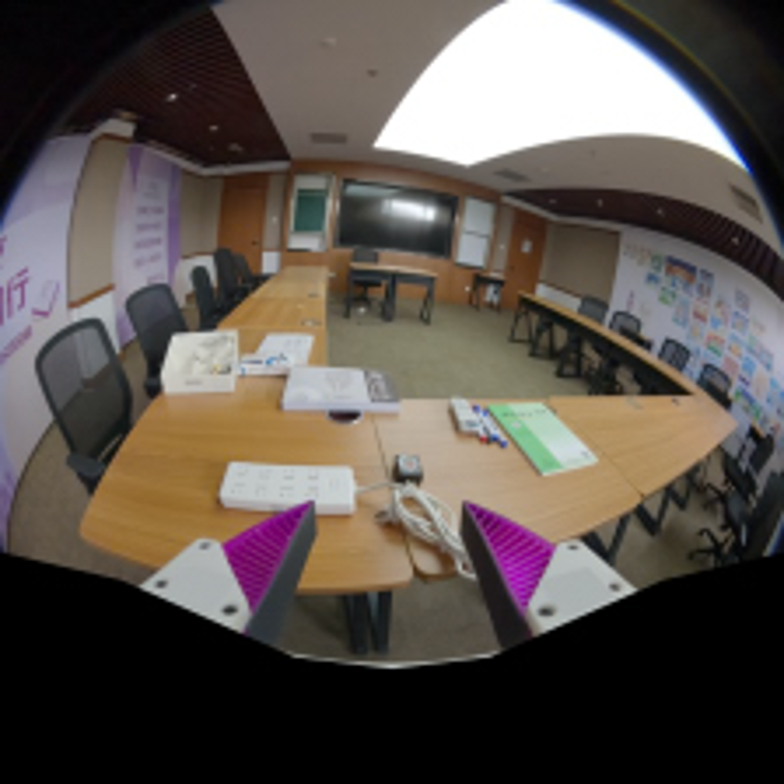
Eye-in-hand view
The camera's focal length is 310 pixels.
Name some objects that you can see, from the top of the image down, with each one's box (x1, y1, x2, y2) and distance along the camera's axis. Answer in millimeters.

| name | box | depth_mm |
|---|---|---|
| black display screen | [336, 178, 458, 259] | 5093 |
| wooden door | [217, 178, 266, 273] | 4365 |
| wooden door | [500, 210, 546, 308] | 6027 |
| black office chair | [350, 248, 385, 308] | 4285 |
| black office chair | [214, 248, 252, 312] | 2342 |
| wooden desk | [343, 262, 438, 322] | 3840 |
| black office chair | [189, 266, 228, 332] | 1943 |
| black office chair | [126, 284, 189, 399] | 1187 |
| black office chair | [556, 298, 609, 378] | 3808 |
| black office chair | [588, 312, 640, 396] | 2860 |
| white box | [161, 329, 238, 396] | 702 |
| thick white book | [280, 368, 399, 413] | 766 |
| wooden desk | [374, 399, 640, 581] | 591 |
| green book | [486, 402, 598, 476] | 733 |
| white power strip | [220, 462, 357, 514] | 435 |

